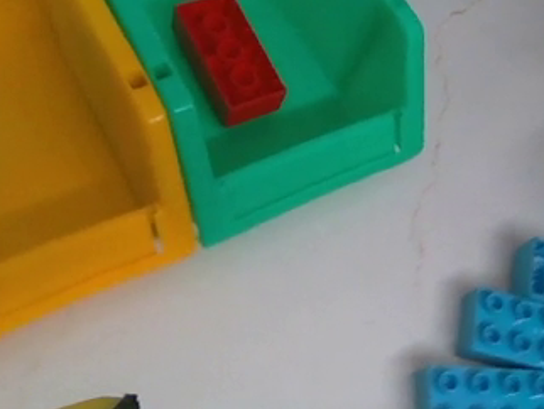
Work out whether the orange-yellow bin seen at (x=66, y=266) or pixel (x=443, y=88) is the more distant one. Pixel (x=443, y=88)
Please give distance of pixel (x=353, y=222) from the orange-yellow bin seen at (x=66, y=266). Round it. About 5 inches
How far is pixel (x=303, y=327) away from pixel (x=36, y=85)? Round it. About 7 inches
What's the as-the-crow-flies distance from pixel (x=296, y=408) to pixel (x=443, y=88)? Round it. About 8 inches
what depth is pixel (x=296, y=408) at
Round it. About 12 inches
